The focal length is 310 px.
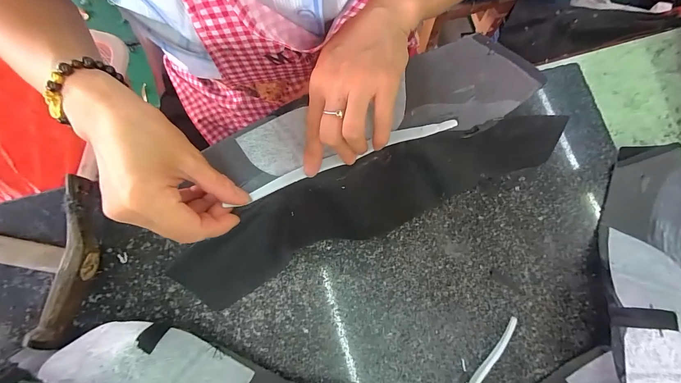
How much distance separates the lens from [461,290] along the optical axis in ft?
0.90

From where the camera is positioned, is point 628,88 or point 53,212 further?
point 628,88

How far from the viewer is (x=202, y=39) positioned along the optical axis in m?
0.24

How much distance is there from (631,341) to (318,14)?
1.097ft

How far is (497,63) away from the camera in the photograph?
22.8 centimetres

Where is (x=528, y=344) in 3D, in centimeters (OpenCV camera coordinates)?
(15.9, 13.0, 26.5)

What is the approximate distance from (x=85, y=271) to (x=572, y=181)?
1.439ft

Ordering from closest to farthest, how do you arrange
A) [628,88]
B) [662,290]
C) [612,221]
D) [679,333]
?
1. [679,333]
2. [662,290]
3. [612,221]
4. [628,88]

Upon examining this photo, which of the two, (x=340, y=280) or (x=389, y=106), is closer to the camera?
(x=389, y=106)

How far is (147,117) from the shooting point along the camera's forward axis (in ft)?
0.69

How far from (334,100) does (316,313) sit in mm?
180

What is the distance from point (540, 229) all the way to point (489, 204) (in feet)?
0.16

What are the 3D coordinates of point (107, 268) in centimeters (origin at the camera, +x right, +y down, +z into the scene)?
(-20.8, 6.9, 27.9)

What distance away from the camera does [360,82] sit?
23.4 cm

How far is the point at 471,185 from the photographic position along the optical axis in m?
0.29

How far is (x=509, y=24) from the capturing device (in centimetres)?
52.9

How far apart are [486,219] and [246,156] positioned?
0.23 m

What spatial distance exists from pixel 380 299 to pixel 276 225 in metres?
0.11

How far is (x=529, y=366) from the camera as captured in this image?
261 mm

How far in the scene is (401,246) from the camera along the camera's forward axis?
282mm

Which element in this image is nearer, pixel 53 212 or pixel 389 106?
pixel 389 106

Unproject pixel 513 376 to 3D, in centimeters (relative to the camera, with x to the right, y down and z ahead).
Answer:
(14.4, 15.4, 26.0)

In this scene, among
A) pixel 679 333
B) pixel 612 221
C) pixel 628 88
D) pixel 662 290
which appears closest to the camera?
pixel 679 333
